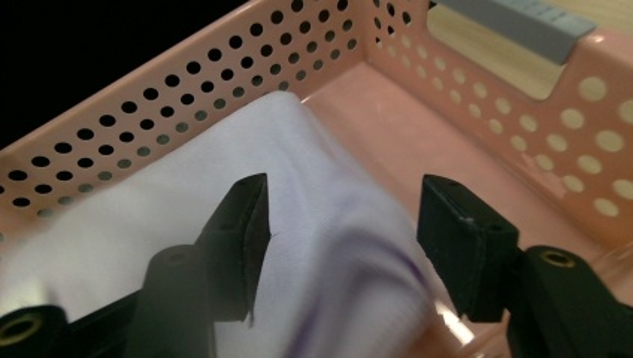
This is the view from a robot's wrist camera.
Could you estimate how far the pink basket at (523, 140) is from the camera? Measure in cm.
16.3 centimetres
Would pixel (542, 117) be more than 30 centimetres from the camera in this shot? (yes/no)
no
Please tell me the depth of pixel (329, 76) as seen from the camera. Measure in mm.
250 millimetres
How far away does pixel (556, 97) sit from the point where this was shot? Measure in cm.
13.7 centimetres
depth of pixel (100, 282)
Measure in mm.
190 millimetres
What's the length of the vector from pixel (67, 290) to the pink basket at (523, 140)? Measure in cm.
26.8 centimetres
